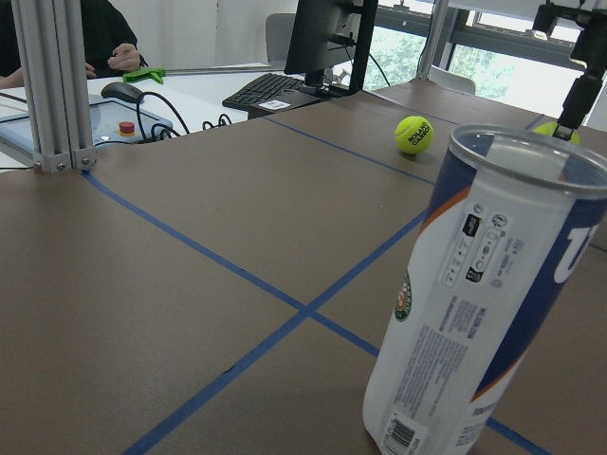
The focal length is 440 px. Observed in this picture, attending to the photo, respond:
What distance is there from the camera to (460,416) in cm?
24.3

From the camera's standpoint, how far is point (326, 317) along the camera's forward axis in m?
0.400

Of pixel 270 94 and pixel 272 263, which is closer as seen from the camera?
pixel 272 263

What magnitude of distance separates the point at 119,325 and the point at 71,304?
49 mm

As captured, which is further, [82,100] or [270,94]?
[270,94]

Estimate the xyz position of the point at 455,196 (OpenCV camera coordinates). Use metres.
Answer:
(0.069, -0.015, 0.199)

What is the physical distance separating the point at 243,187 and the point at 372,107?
0.567m

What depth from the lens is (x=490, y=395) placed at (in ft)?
0.776

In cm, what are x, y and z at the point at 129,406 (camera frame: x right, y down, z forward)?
(-11.7, 11.9, 29.5)

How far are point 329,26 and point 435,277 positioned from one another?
3.613 ft

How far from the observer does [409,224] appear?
0.576 meters

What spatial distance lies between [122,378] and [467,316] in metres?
0.239

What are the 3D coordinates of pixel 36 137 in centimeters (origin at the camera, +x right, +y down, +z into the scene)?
(-32.0, -11.0, 52.6)

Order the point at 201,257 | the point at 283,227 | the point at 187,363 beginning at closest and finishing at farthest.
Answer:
the point at 187,363 < the point at 201,257 < the point at 283,227

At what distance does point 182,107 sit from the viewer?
1.169 m

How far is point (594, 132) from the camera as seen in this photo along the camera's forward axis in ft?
3.872

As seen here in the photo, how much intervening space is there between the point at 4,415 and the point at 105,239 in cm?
20.5

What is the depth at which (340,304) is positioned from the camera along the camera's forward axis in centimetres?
41.8

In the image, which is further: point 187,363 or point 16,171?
point 16,171

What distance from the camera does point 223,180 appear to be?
60.5 centimetres

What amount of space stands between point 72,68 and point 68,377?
372 mm

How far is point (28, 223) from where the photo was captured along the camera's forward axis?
0.454 metres

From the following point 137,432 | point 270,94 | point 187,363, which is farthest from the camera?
point 270,94
